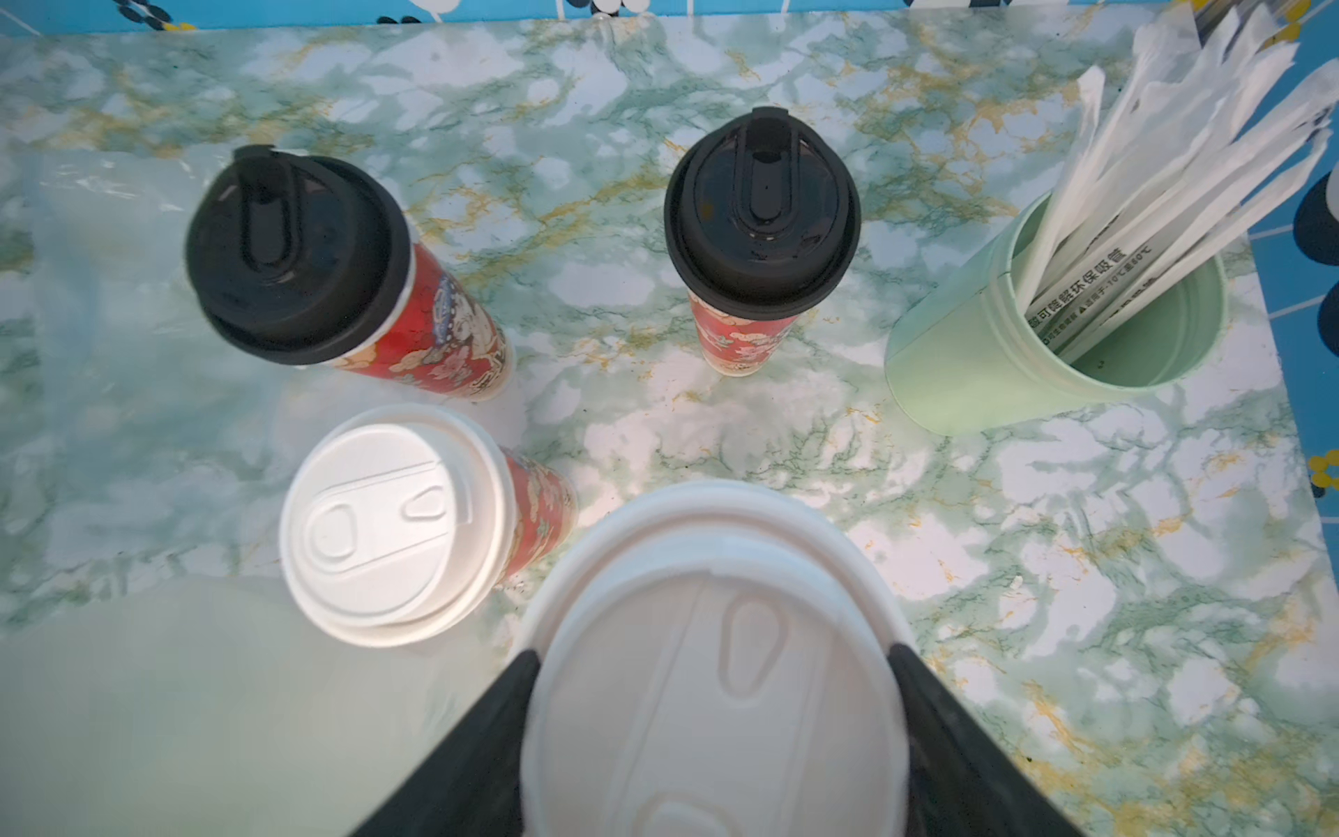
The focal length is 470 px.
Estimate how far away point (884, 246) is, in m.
0.397
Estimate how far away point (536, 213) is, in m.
0.396
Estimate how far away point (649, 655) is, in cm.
8.4
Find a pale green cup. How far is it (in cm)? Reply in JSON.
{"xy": [973, 373], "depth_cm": 27.4}
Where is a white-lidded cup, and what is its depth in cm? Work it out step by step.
Position in the image: (713, 626)
Edges: (541, 659), (885, 659)
Apparent size = 885 - 541 = 344 px
Actual size ~ 6.1 cm
Depth = focal length * actual size / apparent size = 470 * 6.1 / 344 = 8.3 cm
